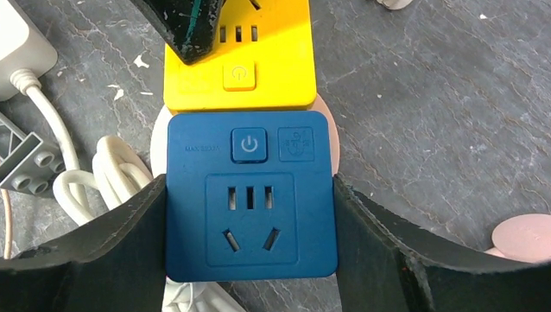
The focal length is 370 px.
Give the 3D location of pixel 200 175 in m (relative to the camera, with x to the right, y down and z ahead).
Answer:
(-0.026, 0.006, 0.129)

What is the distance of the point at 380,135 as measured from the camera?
233 millimetres

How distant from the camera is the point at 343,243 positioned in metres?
0.125

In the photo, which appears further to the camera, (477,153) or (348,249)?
(477,153)

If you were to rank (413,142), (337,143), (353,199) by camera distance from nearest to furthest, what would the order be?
(353,199) < (337,143) < (413,142)

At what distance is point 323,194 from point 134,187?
0.387 ft

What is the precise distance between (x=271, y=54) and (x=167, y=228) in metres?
0.075

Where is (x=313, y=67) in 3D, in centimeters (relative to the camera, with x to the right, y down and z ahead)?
(1.4, -3.4, 14.5)

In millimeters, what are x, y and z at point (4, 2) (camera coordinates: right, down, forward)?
(-159, -90, 206)

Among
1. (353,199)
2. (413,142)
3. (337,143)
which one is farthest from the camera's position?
(413,142)

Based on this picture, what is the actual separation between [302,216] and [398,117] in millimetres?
135

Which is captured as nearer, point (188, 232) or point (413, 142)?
point (188, 232)

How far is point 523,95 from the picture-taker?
24.5 cm

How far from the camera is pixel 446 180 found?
229mm

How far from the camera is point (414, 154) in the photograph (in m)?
0.232

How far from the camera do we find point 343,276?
127 millimetres

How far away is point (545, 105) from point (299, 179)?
0.667 ft

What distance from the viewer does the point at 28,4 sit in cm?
23.9

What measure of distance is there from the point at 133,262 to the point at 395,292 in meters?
0.062

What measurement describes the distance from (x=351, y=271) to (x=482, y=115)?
6.89 inches

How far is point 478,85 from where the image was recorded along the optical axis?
0.245m

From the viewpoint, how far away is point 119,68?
9.17 inches
